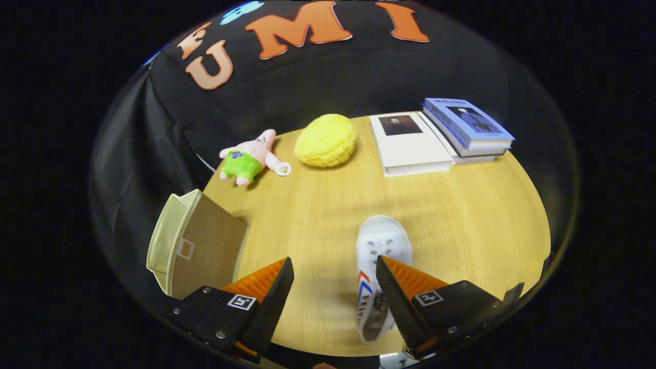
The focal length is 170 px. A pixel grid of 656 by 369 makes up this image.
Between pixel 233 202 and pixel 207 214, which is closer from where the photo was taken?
pixel 207 214

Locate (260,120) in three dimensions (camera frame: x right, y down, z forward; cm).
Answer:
(-34.5, -38.9, 68.5)

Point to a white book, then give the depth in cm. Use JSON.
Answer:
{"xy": [410, 143], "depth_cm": 36.6}

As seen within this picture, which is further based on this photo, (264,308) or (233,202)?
(233,202)

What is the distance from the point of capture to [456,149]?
1.021ft

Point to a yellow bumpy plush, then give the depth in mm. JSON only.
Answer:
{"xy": [326, 140], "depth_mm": 373}

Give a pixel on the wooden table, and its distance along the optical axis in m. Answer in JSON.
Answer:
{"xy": [461, 214], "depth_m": 0.247}

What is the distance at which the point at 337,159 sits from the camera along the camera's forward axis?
1.311ft

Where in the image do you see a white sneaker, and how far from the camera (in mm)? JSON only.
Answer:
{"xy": [382, 246], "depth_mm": 222}

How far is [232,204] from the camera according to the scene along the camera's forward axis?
1.534 ft

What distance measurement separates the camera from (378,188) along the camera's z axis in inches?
13.76

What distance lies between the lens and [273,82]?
0.511 meters

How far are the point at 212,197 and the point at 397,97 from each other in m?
0.852

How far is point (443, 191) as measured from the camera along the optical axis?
293mm

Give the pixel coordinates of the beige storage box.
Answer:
[191,246]

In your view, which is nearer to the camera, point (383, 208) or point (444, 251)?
point (444, 251)

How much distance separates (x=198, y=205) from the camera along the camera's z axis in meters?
0.240

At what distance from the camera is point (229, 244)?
1.004 feet

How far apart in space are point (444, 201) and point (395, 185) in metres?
0.112

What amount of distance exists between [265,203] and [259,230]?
0.304 feet

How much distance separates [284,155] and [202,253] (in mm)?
449

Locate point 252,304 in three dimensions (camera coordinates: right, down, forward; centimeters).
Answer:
(-4.3, 6.9, 6.1)
